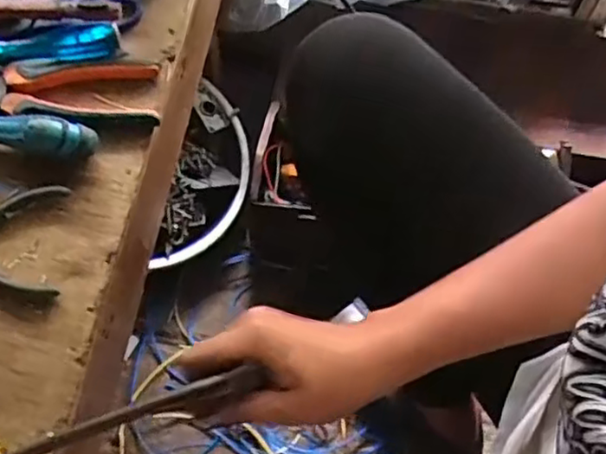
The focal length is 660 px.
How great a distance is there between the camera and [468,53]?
0.838 m

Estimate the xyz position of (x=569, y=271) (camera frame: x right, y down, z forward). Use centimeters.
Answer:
(16.2, 2.7, 40.9)

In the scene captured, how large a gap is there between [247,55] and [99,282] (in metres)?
0.617

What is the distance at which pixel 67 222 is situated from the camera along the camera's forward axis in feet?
1.666

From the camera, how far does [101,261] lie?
0.496 meters

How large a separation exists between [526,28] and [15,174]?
0.627 m

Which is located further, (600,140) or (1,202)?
(600,140)

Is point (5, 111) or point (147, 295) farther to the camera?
point (147, 295)

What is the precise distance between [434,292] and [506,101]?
0.538 meters

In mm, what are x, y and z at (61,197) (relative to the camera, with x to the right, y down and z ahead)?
(-191, -23, 513)

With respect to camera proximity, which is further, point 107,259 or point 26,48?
point 26,48

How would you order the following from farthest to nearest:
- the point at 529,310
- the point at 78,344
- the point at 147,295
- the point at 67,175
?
the point at 147,295 → the point at 67,175 → the point at 78,344 → the point at 529,310

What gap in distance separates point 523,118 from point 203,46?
44.7cm

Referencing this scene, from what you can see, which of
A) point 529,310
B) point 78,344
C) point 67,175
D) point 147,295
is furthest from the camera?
point 147,295

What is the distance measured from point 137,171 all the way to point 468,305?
282 mm

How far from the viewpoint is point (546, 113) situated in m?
0.884

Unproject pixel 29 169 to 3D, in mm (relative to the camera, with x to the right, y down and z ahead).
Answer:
(-220, -46, 521)

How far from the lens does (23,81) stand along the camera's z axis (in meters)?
0.547

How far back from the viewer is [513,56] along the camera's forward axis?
0.843 meters

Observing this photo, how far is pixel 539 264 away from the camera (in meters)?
0.414

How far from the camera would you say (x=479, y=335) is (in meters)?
0.408

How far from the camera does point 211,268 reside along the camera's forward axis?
84.8 cm

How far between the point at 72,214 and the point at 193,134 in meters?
0.334
